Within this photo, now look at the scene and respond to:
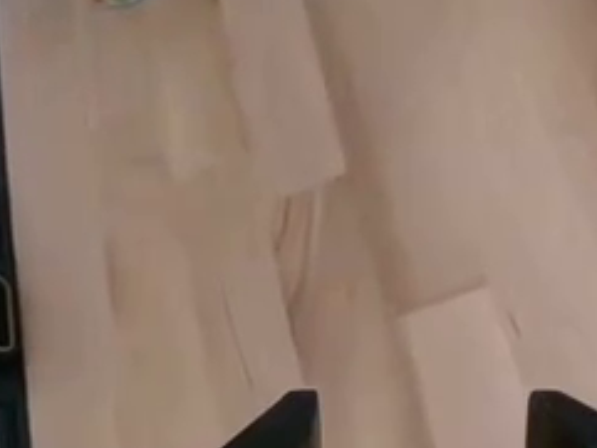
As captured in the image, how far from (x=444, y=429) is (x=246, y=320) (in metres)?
0.110

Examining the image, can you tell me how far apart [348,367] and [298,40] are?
0.180 meters

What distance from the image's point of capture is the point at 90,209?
1.477 feet

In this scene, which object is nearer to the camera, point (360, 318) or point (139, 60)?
point (360, 318)

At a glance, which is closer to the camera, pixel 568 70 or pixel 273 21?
pixel 568 70

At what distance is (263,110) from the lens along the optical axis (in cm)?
42.7

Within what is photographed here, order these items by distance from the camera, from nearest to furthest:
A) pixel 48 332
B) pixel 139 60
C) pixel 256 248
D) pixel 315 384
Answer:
pixel 315 384, pixel 256 248, pixel 48 332, pixel 139 60

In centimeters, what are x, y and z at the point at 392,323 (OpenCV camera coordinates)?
(4.3, 4.5, 35.6)

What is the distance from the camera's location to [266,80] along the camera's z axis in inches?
17.06

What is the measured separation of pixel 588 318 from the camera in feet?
1.061

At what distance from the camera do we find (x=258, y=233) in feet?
1.316

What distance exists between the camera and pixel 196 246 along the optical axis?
413 mm

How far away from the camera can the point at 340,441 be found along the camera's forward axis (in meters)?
0.346

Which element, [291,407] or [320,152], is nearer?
[291,407]

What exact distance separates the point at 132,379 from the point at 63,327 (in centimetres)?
5.5

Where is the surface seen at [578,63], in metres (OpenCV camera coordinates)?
(0.129, -0.074, 0.366)

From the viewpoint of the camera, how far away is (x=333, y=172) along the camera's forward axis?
397 mm

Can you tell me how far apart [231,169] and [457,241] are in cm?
12.7

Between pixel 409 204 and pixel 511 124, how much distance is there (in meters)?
0.059

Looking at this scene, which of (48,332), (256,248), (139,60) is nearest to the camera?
(256,248)

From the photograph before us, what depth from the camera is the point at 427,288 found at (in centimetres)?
35.6

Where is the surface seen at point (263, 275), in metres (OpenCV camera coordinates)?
(-0.016, 0.026, 0.391)

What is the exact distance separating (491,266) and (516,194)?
0.115ft
